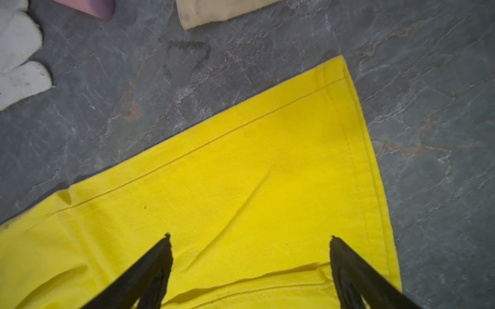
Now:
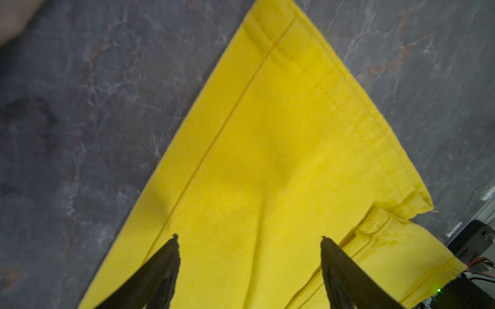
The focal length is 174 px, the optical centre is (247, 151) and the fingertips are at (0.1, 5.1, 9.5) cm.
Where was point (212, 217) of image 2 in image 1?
[233, 160]
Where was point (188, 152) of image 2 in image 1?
[248, 112]
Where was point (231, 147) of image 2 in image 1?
[270, 126]
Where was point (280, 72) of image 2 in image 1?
[321, 102]
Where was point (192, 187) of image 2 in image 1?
[236, 132]
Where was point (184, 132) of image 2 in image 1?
[253, 101]
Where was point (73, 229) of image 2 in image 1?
[172, 110]
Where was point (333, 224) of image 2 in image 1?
[303, 242]
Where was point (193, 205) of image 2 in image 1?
[229, 143]
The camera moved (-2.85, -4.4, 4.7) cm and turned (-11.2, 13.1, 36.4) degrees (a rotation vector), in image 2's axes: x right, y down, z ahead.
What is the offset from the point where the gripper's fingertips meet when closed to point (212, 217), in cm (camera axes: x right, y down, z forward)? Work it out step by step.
Same point in image 1: (233, 160)
Lens distortion: small
Corrected for the turn = (233, 160) rotated by (11.2, -13.1, -36.4) degrees = (192, 147)
Parallax in y = 147 − 217 = -70 px
Pixels from centre = 147 − 151 = -4 px
Depth = (focal length × move down − pixels from centre × move ahead) ÷ parallax = (174 × (-4.4) − (-4) × 4.7) ÷ (-70) = (-765.6 − (-18.8)) ÷ (-70) = -746.8 ÷ (-70) = 10.7 cm
Right of the camera ≈ -2.2 cm
Down from the camera ≈ 3.8 cm
From the fingertips = (right, down, depth) − fingertips = (-2.2, 3.8, 10.7) − (0.1, 5.1, 9.5) = (-2.3, -1.3, 1.2) cm
If I closed now, would that point be between the fingertips? no
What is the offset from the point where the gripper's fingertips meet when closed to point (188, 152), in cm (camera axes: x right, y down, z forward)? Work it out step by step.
Same point in image 1: (248, 112)
Lens distortion: small
Corrected for the turn = (248, 112) rotated by (11.2, -13.1, -36.4) degrees = (171, 95)
Parallax in y = 95 − 152 = -57 px
Pixels from centre = 95 − 151 = -56 px
Depth = (focal length × move down − pixels from centre × move ahead) ÷ parallax = (174 × (-4.4) − (-56) × 4.7) ÷ (-57) = (-765.6 − (-263.2)) ÷ (-57) = -502.4 ÷ (-57) = 8.8 cm
Right of the camera = (x − centre x) × depth ÷ focal length = (188 − 247) × 8.8 ÷ 174 = -3.0 cm
Down from the camera = (y − centre y) × depth ÷ focal length = (152 − 151) × 8.8 ÷ 174 = 0.1 cm
From the fingertips = (right, down, depth) − fingertips = (-3.0, 0.1, 8.8) − (0.1, 5.1, 9.5) = (-3.1, -5.0, -0.7) cm
If I closed now, would that point be between the fingertips? no
